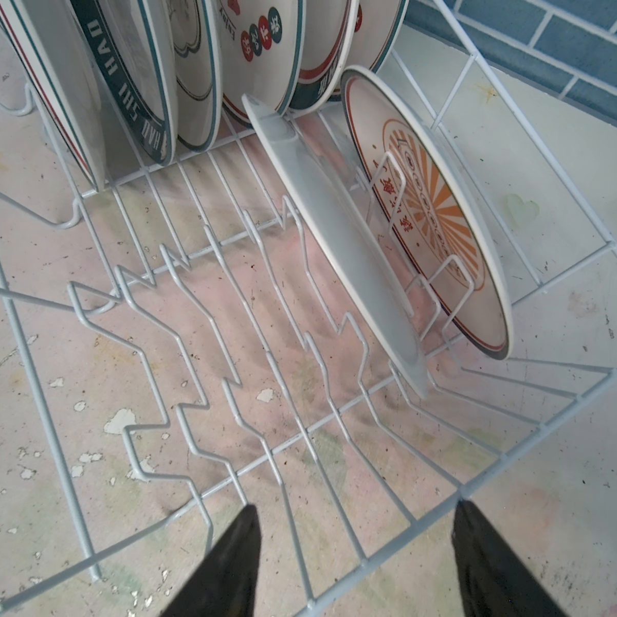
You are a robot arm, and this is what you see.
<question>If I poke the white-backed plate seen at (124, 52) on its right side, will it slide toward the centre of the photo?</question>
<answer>no</answer>
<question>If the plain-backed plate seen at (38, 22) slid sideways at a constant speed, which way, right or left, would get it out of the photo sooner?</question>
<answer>left</answer>
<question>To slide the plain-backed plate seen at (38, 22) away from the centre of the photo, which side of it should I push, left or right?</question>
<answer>right</answer>
